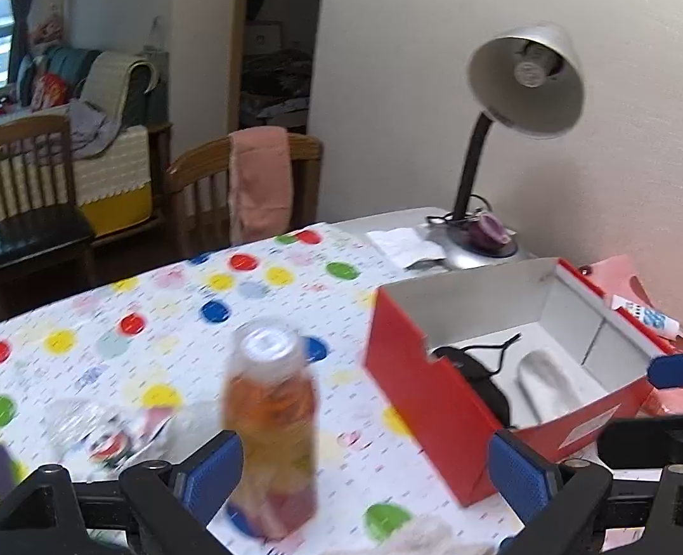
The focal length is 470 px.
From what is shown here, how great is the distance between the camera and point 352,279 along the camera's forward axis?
0.687 metres

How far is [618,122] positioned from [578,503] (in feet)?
2.636

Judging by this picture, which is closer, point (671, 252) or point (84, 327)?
point (84, 327)

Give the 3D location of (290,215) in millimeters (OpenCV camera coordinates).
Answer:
(-138, -167, 1264)

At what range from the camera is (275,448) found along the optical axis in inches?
11.08

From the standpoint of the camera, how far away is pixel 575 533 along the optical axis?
6.3cm

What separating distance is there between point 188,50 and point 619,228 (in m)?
1.884

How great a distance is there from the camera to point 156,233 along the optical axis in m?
2.150

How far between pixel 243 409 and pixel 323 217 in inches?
43.88

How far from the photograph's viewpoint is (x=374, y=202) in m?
1.188

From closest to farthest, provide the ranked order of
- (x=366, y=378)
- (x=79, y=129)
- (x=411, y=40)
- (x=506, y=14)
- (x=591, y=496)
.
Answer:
(x=591, y=496) → (x=366, y=378) → (x=506, y=14) → (x=411, y=40) → (x=79, y=129)

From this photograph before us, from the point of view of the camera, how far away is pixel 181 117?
2.024 meters

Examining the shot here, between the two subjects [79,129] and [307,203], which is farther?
[79,129]

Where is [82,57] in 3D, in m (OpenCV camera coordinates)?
(-1.603, -1.394, 2.399)

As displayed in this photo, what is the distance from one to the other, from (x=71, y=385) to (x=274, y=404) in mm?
322

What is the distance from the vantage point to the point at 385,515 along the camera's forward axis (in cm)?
37.2

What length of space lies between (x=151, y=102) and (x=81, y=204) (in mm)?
553

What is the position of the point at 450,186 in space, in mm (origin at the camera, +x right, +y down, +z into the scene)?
(233, -200, 997)

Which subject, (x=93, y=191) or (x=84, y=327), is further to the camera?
(x=93, y=191)

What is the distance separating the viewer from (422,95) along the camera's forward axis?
976 millimetres

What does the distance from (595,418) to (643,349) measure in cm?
13.9

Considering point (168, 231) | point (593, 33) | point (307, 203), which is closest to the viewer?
point (593, 33)

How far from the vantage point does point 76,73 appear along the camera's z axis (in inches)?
95.44
